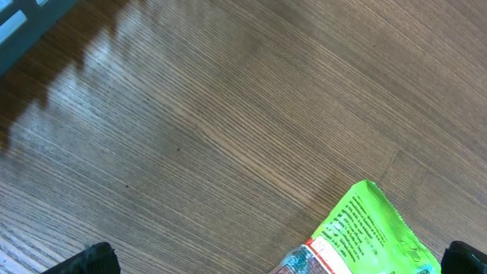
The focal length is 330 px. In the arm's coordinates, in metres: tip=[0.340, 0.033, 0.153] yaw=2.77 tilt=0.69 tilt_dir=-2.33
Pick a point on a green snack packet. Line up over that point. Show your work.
Green snack packet: pixel (372, 264)
Going straight down, the gripper lands at: (216, 225)
Offset right in the image ≈ 0.124 m
Offset up in the image ≈ -0.032 m
Image right, in the arm's axes = (cos(yaw), sin(yaw)) = (cos(2.77), sin(2.77)) = (-0.932, 0.363)
Image up, in the arm's axes = (-sin(yaw), cos(yaw)) = (-0.363, -0.932)
Move = offset right × image right + offset up × image up = 0.124 × (-0.932, 0.363) + (-0.032) × (-0.363, -0.932) = (-0.104, 0.075) m
Goal = tip + move = (0.340, 0.033) + (-0.104, 0.075) = (0.236, 0.108) m
Length of the move = √((-0.104)² + 0.075²) = 0.128 m
Lined up to begin with (within 0.02 m)? 0.128 ≥ 0.02, so no
